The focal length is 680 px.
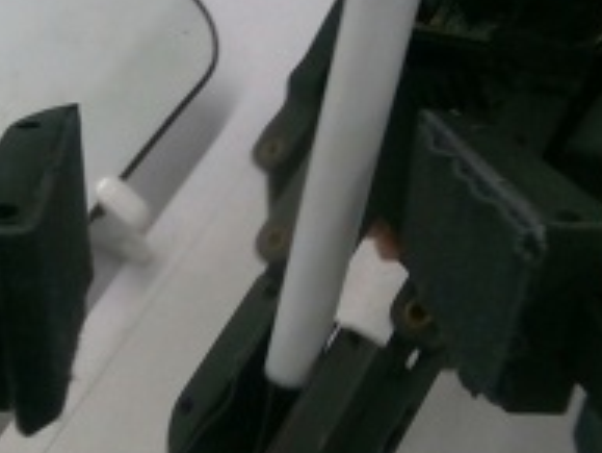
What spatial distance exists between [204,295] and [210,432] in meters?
0.128

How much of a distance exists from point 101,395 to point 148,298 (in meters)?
0.043

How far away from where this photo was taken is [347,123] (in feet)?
0.357

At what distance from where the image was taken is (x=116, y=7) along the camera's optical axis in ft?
0.915

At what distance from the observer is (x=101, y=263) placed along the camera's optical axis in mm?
265

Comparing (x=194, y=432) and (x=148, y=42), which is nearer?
(x=194, y=432)

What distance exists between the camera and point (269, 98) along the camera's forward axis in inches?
13.60

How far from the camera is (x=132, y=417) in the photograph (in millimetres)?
225

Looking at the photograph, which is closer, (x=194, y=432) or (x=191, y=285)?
(x=194, y=432)

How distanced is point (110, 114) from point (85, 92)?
0.013 meters

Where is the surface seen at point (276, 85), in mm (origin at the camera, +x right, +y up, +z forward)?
(-14, 73, 353)

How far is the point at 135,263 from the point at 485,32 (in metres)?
0.176

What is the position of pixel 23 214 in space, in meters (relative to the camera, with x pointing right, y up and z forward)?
(-0.033, 0.001, 0.077)

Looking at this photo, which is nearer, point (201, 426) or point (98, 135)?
point (201, 426)

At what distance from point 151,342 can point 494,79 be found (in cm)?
15.9

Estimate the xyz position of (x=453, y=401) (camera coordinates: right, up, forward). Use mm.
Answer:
(52, -60, 243)

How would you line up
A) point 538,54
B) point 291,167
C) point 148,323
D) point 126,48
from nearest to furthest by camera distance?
point 538,54 < point 291,167 < point 148,323 < point 126,48

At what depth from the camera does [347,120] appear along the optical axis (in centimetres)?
10.8

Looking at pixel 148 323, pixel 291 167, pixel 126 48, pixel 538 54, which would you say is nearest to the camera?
pixel 538 54

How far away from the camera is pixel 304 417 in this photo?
12.4cm

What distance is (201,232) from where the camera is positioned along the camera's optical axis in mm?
282

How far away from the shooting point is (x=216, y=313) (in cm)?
25.6
